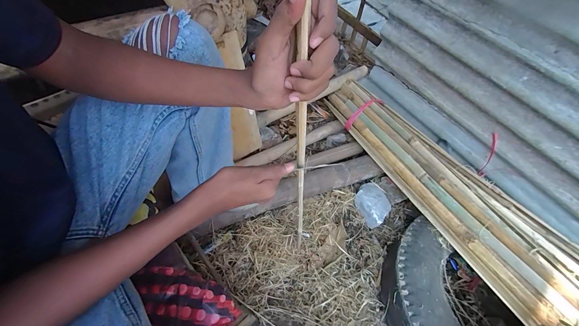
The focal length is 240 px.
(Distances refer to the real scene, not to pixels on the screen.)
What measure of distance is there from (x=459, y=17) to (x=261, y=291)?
958mm

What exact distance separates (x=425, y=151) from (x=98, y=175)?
76.9 centimetres

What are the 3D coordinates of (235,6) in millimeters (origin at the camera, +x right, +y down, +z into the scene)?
(-114, -329, 512)

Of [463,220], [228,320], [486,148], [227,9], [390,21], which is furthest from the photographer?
[390,21]

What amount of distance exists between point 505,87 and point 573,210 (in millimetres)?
364

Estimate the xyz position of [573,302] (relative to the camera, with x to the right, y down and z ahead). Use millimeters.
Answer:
(553, 272, 474)

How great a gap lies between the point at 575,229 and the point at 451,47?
23.54 inches

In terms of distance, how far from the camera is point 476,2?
66.4 centimetres

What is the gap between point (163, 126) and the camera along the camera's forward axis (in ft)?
1.311

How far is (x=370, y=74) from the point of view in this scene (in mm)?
989

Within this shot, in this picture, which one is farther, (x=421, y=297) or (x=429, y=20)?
(x=429, y=20)

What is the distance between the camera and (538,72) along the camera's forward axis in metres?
0.612

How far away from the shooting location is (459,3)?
694 millimetres

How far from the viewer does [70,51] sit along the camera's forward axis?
0.285 m

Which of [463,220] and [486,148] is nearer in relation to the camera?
[463,220]

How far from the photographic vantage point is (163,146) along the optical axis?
0.421 m

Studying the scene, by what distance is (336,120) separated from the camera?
3.232 feet

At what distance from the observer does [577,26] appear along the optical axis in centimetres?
53.7

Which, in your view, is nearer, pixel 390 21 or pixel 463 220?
pixel 463 220

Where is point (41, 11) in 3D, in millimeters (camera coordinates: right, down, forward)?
(-272, -166, 267)

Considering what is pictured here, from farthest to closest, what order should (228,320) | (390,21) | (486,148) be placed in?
(390,21), (486,148), (228,320)

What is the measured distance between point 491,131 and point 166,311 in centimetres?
94.3

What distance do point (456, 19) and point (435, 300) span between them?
0.760m
